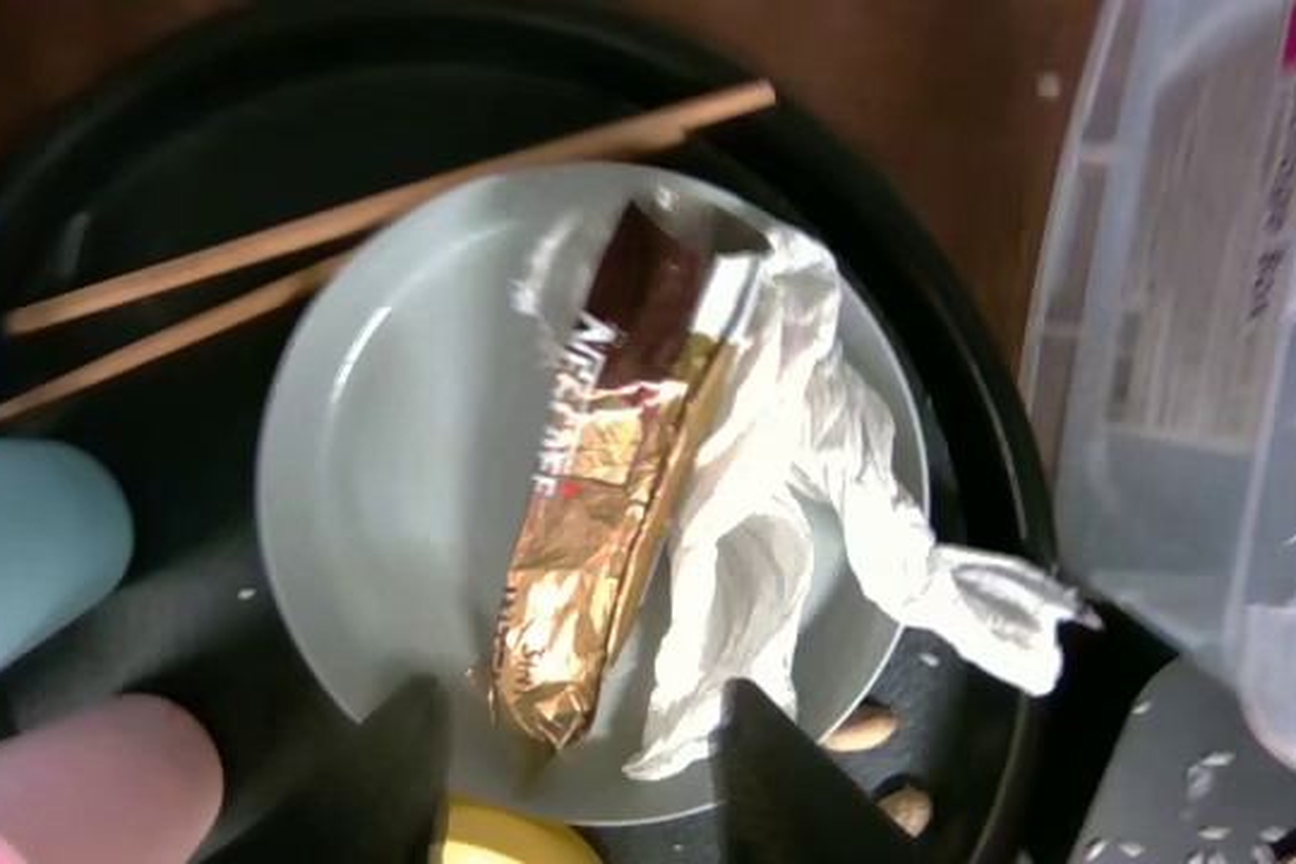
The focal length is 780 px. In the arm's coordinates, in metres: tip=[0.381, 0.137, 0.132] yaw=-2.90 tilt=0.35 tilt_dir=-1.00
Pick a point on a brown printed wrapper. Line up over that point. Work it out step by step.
Brown printed wrapper: at (644, 370)
Going straight down, the gripper lands at: (625, 526)
Gap right in the image ~ 0.004 m
Gap up in the image ~ 0.039 m
Image right, in the arm's axes = (cos(yaw), sin(yaw)) = (cos(-2.90), sin(-2.90)) = (-0.971, -0.239)
Image up, in the arm's axes = (-sin(yaw), cos(yaw)) = (0.239, -0.971)
Move = gap right * image right + gap up * image up = 0.004 * (-0.971, -0.239) + 0.039 * (0.239, -0.971) = (0.005, -0.039) m
Target = tip + move = (0.381, 0.137) + (0.005, -0.039) = (0.386, 0.098) m
Length of the move = sqrt(0.005**2 + (-0.039)**2) = 0.039 m
Already lined up (within 0.02 m)? 0.039 >= 0.02, so no
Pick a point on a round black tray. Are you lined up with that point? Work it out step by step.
Round black tray: at (308, 104)
Going straight down, the gripper lands at: (625, 526)
Gap right in the image ~ -0.101 m
Gap up in the image ~ 0.119 m
Image right, in the arm's axes = (cos(yaw), sin(yaw)) = (cos(-2.90), sin(-2.90)) = (-0.971, -0.239)
Image up, in the arm's axes = (-sin(yaw), cos(yaw)) = (0.239, -0.971)
Move = gap right * image right + gap up * image up = -0.101 * (-0.971, -0.239) + 0.119 * (0.239, -0.971) = (0.127, -0.091) m
Target = tip + move = (0.381, 0.137) + (0.127, -0.091) = (0.508, 0.046) m
Length of the move = sqrt(0.127**2 + (-0.091)**2) = 0.156 m
Lined up (within 0.02 m)? 0.156 >= 0.02, so no
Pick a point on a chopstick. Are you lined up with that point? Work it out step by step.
Chopstick: at (656, 130)
Going straight down, the gripper lands at: (625, 526)
Gap right in the image ~ 0.007 m
Gap up in the image ~ 0.102 m
Image right, in the arm's axes = (cos(yaw), sin(yaw)) = (cos(-2.90), sin(-2.90)) = (-0.971, -0.239)
Image up, in the arm's axes = (-sin(yaw), cos(yaw)) = (0.239, -0.971)
Move = gap right * image right + gap up * image up = 0.007 * (-0.971, -0.239) + 0.102 * (0.239, -0.971) = (0.018, -0.101) m
Target = tip + move = (0.381, 0.137) + (0.018, -0.101) = (0.399, 0.036) m
Length of the move = sqrt(0.018**2 + (-0.101)**2) = 0.103 m
Lined up (within 0.02 m)? 0.103 >= 0.02, so no
